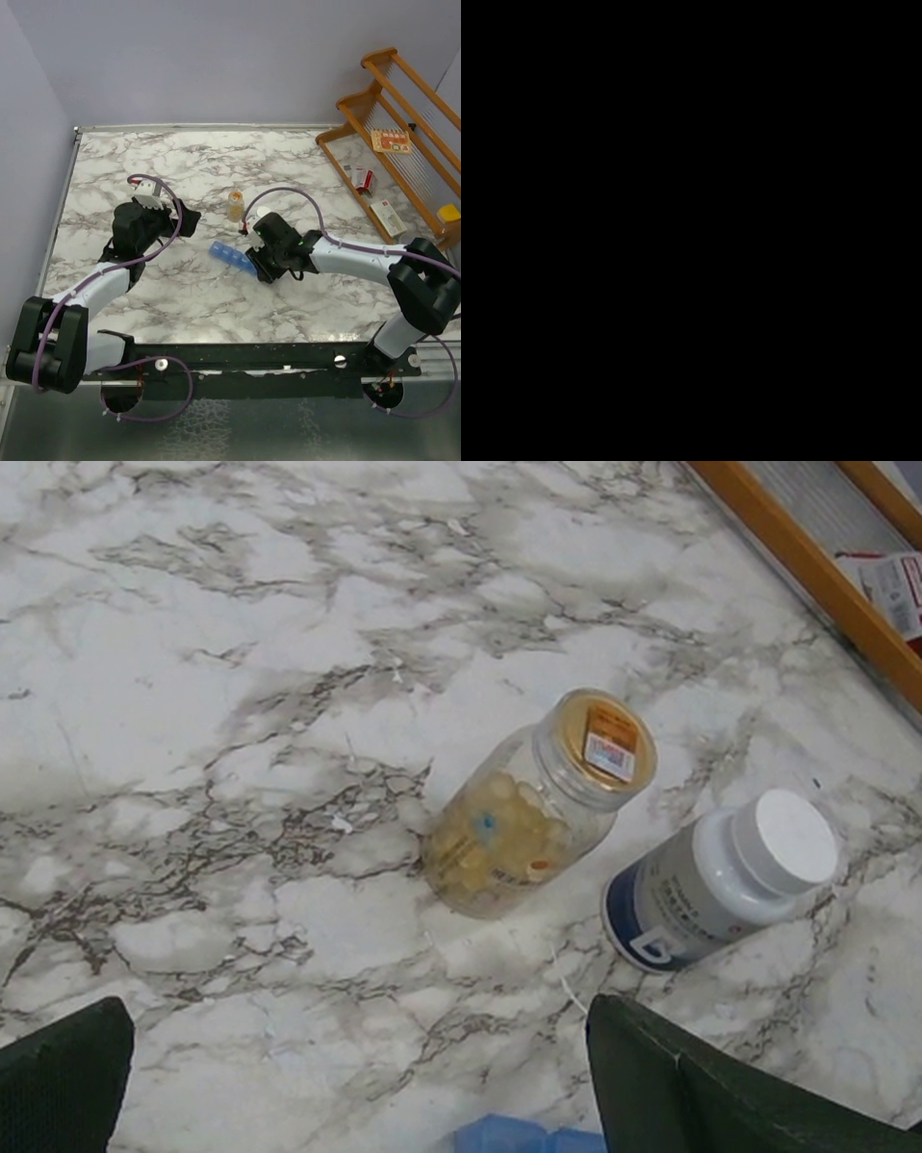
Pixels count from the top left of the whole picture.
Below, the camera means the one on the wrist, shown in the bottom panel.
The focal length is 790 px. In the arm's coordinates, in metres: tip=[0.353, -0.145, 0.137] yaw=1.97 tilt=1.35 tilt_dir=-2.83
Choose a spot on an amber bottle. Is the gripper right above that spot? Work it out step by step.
Amber bottle: pixel (535, 799)
Spot straight below the gripper: (230, 1134)
Gap right in the image ≈ 0.076 m
Gap up in the image ≈ 0.098 m
Image right, in the arm's axes = (cos(yaw), sin(yaw)) = (cos(1.97), sin(1.97)) = (-0.389, 0.921)
Image up, in the arm's axes = (-sin(yaw), cos(yaw)) = (-0.921, -0.389)
Move = gap right × image right + gap up × image up = 0.076 × (-0.389, 0.921) + 0.098 × (-0.921, -0.389) = (-0.120, 0.032) m
Goal = tip + move = (0.353, -0.145) + (-0.120, 0.032) = (0.233, -0.113) m
Distance to move = √((-0.120)² + 0.032²) = 0.124 m
Lined up (within 0.02 m)? 0.124 ≥ 0.02, so no
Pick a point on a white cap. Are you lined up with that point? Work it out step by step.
White cap: pixel (788, 842)
Spot straight below the gripper: (230, 1134)
Gap right in the image ≈ 0.173 m
Gap up in the image ≈ 0.097 m
Image right, in the arm's axes = (cos(yaw), sin(yaw)) = (cos(1.97), sin(1.97)) = (-0.389, 0.921)
Image up, in the arm's axes = (-sin(yaw), cos(yaw)) = (-0.921, -0.389)
Move = gap right × image right + gap up × image up = 0.173 × (-0.389, 0.921) + 0.097 × (-0.921, -0.389) = (-0.157, 0.122) m
Goal = tip + move = (0.353, -0.145) + (-0.157, 0.122) = (0.196, -0.023) m
Distance to move = √((-0.157)² + 0.122²) = 0.199 m
Lined up (within 0.02 m)? 0.199 ≥ 0.02, so no
